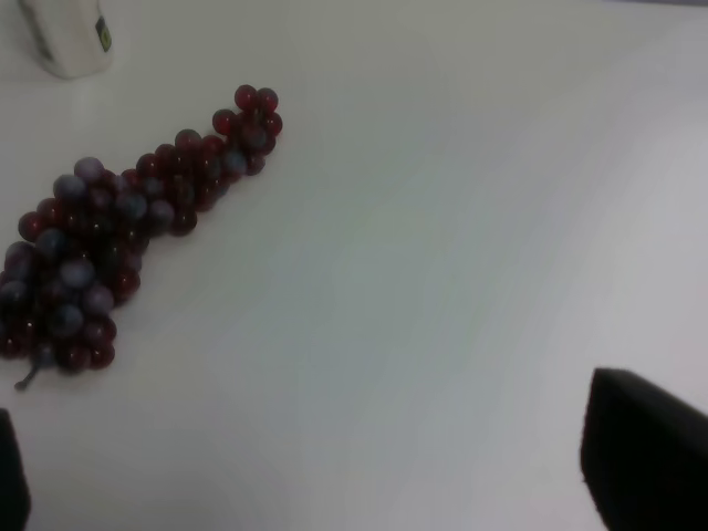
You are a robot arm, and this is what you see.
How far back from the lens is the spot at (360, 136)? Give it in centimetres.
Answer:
roughly 50.9 centimetres
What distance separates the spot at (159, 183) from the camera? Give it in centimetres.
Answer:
roughly 43.5 centimetres
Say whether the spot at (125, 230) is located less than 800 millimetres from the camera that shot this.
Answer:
yes
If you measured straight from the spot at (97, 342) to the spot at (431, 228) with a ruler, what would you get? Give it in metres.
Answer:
roughly 0.221 metres
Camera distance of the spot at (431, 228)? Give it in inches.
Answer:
roughly 18.0 inches
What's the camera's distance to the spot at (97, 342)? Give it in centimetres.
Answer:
roughly 38.0 centimetres
